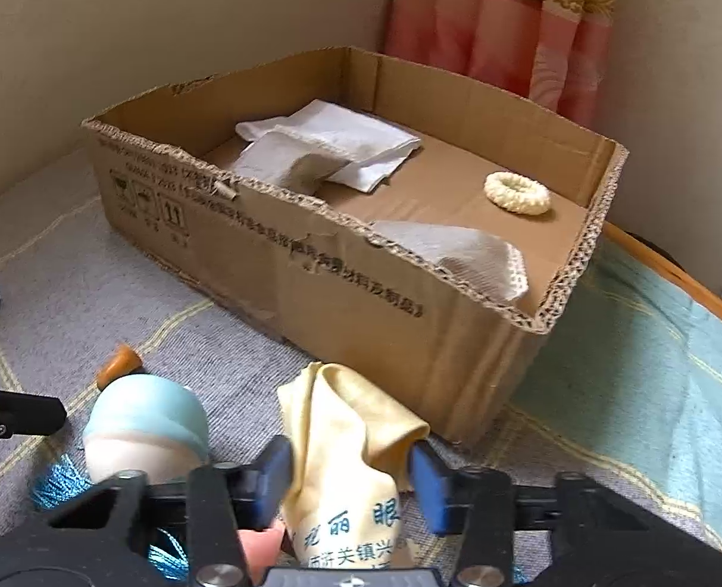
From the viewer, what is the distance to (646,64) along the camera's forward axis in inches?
28.79

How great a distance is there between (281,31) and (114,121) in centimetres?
36.3

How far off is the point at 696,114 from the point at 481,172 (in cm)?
82.2

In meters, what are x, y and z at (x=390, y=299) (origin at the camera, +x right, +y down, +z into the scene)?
(0.009, 0.002, 0.143)

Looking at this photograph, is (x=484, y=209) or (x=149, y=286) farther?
(x=484, y=209)

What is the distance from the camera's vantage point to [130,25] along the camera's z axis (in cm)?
32.8

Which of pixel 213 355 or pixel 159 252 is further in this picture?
pixel 159 252

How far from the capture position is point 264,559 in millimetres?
110

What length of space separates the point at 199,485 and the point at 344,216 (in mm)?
91

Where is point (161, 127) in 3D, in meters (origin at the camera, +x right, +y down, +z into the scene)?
(-0.126, -0.109, 0.250)

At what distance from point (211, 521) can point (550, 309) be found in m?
0.11

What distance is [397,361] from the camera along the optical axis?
15.8 centimetres

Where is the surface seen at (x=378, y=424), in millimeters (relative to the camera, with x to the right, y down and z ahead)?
(5, 38, 126)

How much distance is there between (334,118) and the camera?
33.2 centimetres

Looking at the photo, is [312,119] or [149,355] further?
[312,119]

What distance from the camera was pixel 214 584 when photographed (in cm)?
5.0

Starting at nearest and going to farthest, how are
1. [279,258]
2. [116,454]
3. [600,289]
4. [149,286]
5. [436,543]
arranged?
[116,454] < [436,543] < [279,258] < [149,286] < [600,289]

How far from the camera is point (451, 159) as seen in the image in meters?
0.34

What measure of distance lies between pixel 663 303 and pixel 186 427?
0.31 meters

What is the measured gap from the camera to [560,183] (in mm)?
318

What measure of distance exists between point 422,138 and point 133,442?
1.059ft

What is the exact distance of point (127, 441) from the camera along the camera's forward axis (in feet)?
0.38

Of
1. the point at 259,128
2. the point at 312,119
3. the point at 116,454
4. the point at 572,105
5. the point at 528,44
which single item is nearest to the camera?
the point at 116,454
